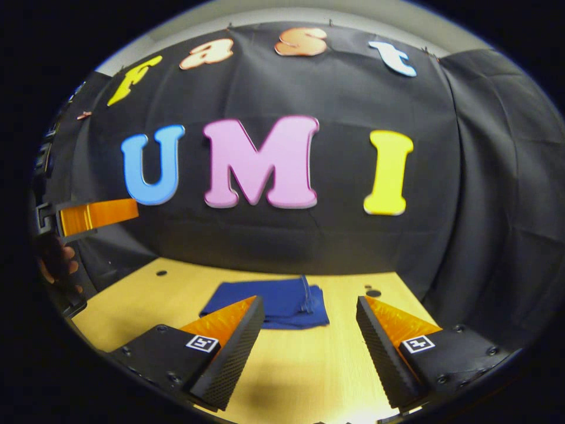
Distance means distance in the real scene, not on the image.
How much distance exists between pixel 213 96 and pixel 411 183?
750 mm

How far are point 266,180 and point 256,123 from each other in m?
0.206

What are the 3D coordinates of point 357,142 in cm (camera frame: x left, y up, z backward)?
(-21.7, 23.7, -49.5)

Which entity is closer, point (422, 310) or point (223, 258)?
point (422, 310)

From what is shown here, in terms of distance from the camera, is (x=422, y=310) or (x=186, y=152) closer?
(x=422, y=310)

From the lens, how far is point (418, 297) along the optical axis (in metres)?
0.613

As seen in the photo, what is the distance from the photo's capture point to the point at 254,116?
0.507m

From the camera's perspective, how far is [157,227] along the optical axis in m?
0.670

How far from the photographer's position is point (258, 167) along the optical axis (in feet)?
1.787

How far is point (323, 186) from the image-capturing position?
0.542m

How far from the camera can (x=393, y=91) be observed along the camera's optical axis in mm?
428

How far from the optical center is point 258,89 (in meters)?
0.482

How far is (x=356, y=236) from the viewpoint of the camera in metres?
0.578

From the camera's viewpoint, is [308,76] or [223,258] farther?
[223,258]

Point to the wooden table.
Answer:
[311, 377]

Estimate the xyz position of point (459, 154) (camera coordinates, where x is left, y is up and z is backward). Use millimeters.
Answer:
(-664, 263, -447)

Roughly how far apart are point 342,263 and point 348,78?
731 mm

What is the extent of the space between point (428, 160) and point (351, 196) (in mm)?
324
